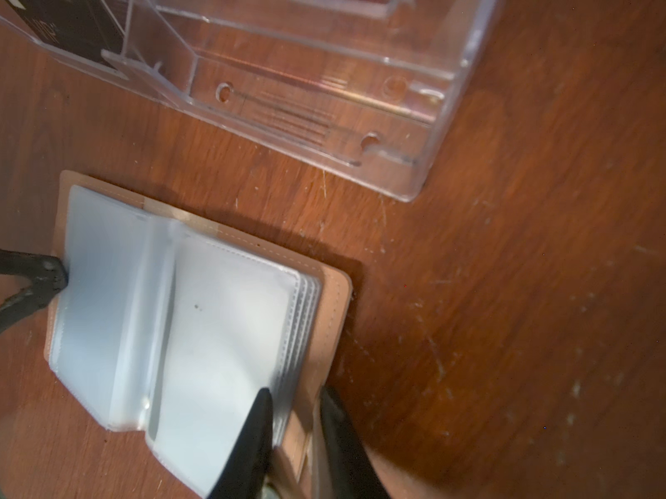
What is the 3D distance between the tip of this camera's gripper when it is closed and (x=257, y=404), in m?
0.02

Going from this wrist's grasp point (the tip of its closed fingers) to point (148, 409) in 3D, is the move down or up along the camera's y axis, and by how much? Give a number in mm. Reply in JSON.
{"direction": "down", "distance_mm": 20}

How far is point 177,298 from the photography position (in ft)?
0.35

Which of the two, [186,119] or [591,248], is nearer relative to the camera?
[591,248]

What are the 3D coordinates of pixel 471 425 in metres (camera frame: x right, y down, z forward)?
(0.041, 0.050, 0.093)

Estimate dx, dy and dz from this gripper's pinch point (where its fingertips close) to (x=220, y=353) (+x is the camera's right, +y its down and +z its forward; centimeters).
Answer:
(-2.9, -1.2, 0.7)

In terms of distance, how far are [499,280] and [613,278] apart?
2.4 cm

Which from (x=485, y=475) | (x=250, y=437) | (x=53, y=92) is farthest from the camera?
(x=53, y=92)

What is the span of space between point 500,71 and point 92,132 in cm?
17.9

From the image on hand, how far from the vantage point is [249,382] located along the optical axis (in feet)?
0.32

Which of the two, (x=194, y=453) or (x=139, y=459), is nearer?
(x=194, y=453)

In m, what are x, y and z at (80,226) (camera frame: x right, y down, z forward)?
(-0.125, -0.010, 0.123)

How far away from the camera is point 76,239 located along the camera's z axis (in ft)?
0.41

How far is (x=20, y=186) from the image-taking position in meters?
0.15

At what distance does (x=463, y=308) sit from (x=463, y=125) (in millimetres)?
51

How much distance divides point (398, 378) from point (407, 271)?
0.03 metres

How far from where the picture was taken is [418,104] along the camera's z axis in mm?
89

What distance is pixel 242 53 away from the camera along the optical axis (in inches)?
4.04

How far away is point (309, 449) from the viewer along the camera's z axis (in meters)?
0.10

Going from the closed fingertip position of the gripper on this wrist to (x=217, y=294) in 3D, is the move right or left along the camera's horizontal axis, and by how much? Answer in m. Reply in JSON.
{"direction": "left", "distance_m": 0.030}

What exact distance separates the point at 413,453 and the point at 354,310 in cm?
4.7

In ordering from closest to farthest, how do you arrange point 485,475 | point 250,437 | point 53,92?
point 250,437, point 485,475, point 53,92

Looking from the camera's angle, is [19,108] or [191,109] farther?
[19,108]

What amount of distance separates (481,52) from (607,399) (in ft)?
0.31

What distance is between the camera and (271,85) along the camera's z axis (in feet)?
0.33

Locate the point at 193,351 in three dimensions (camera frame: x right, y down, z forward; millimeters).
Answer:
(-56, 38, 106)

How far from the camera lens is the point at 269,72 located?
10.0 centimetres
